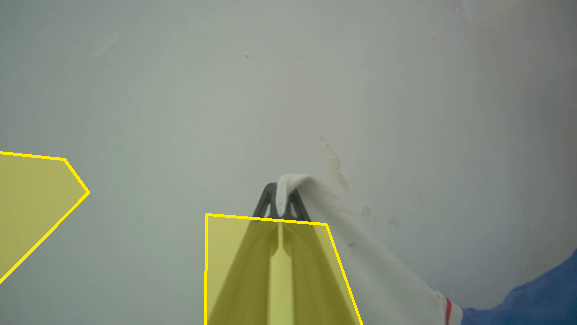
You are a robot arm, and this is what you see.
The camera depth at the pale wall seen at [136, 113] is 12.2 inches.
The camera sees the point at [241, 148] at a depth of 12.6 inches.
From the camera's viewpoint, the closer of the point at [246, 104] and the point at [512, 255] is the point at [246, 104].
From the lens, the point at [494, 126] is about 16.3 inches away.
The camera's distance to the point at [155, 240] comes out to 11.8 inches.
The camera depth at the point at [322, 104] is 13.7 inches.
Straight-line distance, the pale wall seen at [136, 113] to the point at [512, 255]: 26.4 inches.
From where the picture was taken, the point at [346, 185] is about 13.4 inches away.
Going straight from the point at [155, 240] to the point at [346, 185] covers 11.2 inches.
